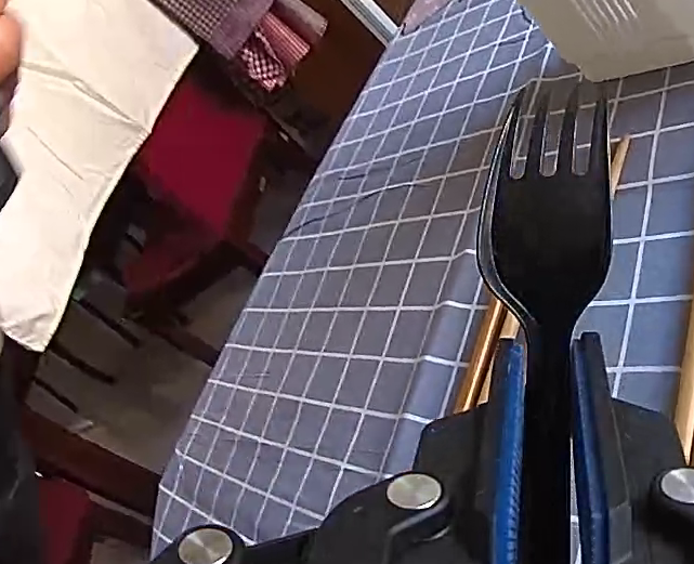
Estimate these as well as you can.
Measured from the camera, the point at (490, 128) is 13.9 inches away.
Checking the point at (601, 406) against the point at (130, 412), the one with less depth is the point at (601, 406).
Of the point at (514, 77) and the point at (257, 1), the one farther from the camera is the point at (257, 1).
The camera's distance to the point at (310, 549) comes out to 3.0 inches.
From the viewpoint of this photo, the point at (618, 47) is 10.7 inches away.
